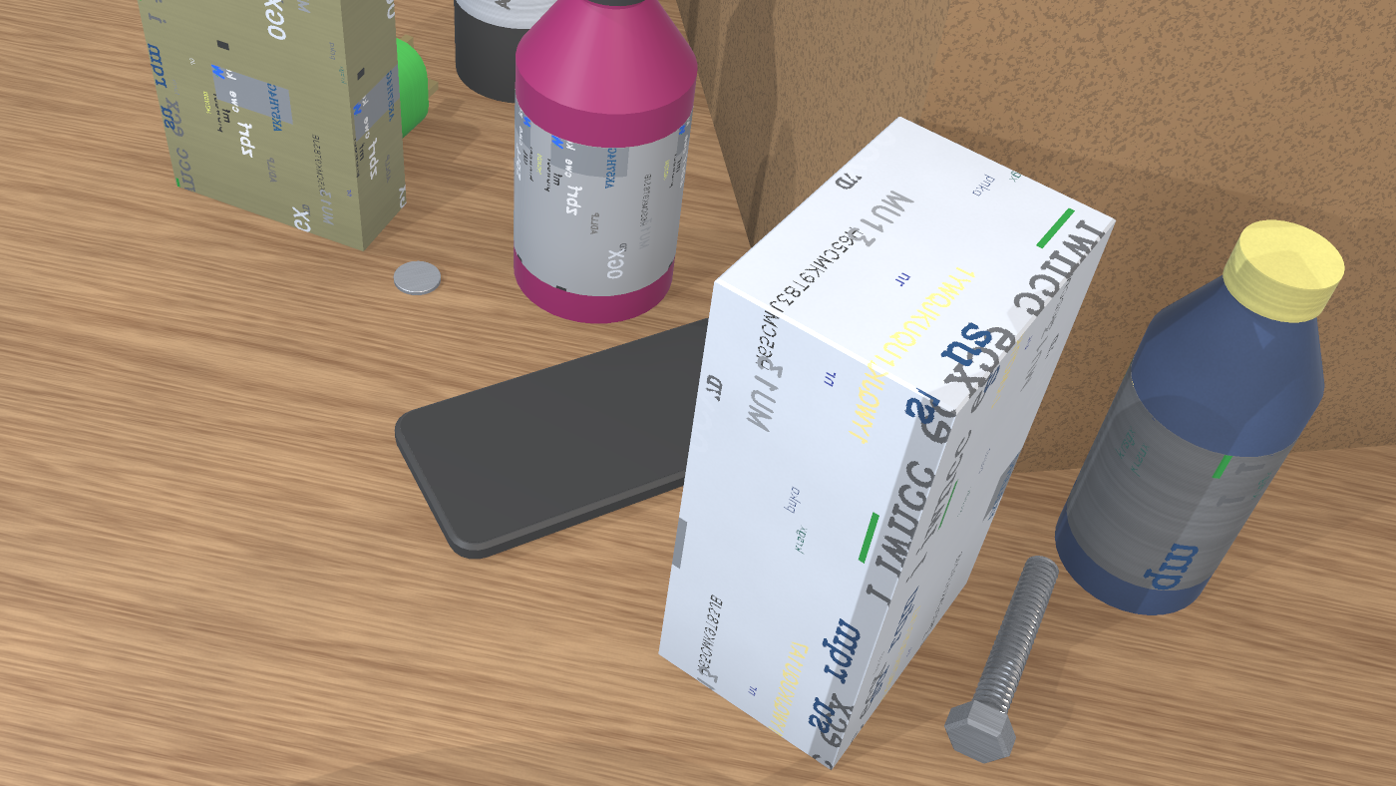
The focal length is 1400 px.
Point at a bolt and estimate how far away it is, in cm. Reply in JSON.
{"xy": [1003, 669], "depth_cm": 44.9}
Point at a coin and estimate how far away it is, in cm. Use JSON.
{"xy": [417, 277], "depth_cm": 56.3}
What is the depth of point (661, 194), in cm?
52.3
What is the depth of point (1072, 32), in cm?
38.1
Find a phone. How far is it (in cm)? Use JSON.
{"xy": [557, 442], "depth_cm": 50.3}
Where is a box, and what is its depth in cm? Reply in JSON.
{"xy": [865, 425], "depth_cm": 33.5}
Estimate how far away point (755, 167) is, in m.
0.584
